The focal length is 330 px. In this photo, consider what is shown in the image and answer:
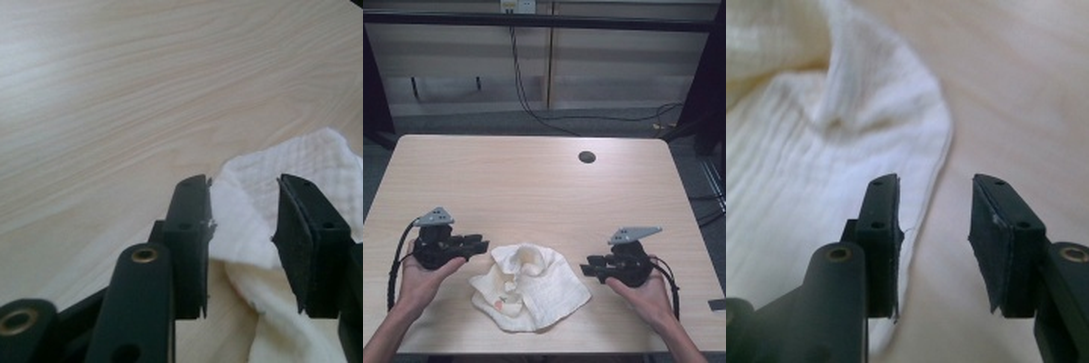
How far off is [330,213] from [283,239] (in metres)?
0.022

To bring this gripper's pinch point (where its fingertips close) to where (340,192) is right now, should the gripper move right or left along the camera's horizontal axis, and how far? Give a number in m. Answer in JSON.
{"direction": "right", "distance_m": 0.092}

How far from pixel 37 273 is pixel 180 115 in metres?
0.138

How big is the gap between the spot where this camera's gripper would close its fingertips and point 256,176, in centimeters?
11.0

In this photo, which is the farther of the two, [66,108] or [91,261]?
[66,108]

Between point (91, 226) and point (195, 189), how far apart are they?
0.095 m

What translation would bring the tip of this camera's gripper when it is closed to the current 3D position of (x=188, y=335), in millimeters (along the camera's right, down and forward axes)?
(-17, 65, 42)

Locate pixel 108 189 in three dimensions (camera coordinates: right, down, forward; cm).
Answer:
(-4.1, 0.5, 19.1)

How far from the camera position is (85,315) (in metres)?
0.068

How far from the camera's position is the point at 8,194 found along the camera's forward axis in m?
0.178

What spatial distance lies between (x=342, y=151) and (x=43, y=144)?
7.96 inches

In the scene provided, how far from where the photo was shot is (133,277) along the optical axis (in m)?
0.065

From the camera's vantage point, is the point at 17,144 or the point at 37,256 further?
the point at 17,144

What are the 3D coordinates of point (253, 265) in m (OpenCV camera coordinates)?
(0.039, 0.046, 0.176)

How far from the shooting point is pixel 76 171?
194 millimetres

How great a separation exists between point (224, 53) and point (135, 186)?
0.174m

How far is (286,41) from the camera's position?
1.129 ft

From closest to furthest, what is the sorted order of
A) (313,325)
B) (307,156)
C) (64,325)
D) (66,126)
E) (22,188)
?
(64,325)
(313,325)
(22,188)
(66,126)
(307,156)

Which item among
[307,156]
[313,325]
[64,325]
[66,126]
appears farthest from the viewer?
[307,156]

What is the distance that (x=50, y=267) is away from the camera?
0.160 m

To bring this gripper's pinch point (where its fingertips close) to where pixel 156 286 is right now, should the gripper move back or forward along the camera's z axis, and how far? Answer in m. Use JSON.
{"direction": "back", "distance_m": 0.050}

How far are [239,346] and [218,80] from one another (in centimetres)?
20.3

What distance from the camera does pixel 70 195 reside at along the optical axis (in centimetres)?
18.4

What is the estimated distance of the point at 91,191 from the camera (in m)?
0.188

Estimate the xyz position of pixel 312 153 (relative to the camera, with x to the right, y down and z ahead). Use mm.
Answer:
(97, -21, 235)

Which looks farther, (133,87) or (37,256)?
(133,87)

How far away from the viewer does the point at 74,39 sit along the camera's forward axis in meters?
0.265
